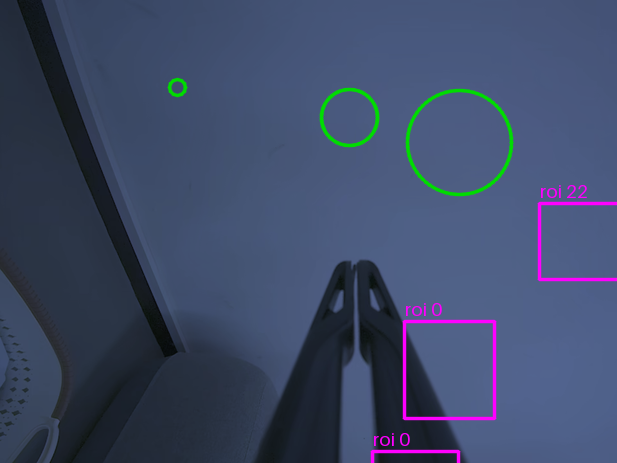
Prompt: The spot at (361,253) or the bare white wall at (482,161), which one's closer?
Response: the bare white wall at (482,161)

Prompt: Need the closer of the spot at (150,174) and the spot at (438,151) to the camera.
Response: the spot at (438,151)

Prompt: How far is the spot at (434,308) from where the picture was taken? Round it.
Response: 70 centimeters

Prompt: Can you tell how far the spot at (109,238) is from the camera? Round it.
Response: 70 centimeters

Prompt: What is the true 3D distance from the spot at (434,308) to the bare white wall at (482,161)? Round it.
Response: 35 centimeters

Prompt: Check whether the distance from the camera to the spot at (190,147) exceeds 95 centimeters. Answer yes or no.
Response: no

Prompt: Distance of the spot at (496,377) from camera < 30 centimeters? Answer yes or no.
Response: no

